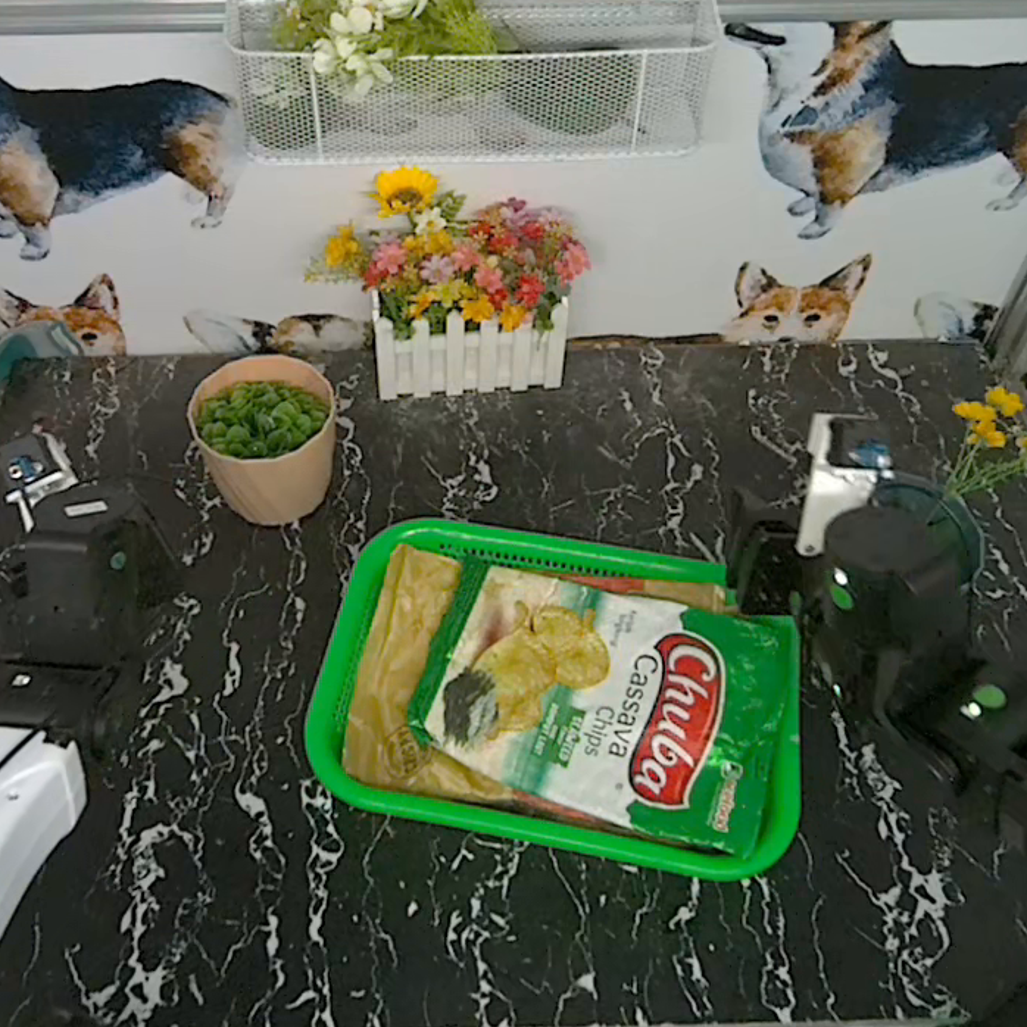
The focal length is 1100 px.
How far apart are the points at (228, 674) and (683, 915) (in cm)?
43.4
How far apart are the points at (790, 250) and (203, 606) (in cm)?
70.7
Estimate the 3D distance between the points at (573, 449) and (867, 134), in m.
0.425
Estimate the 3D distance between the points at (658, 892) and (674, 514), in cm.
37.5
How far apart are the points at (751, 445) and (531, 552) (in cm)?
33.0
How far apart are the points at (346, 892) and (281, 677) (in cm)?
20.1
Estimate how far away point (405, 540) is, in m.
0.963
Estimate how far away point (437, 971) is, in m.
0.829
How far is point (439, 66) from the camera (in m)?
0.859
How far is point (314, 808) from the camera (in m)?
0.909
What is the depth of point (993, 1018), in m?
0.687
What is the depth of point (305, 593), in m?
1.046
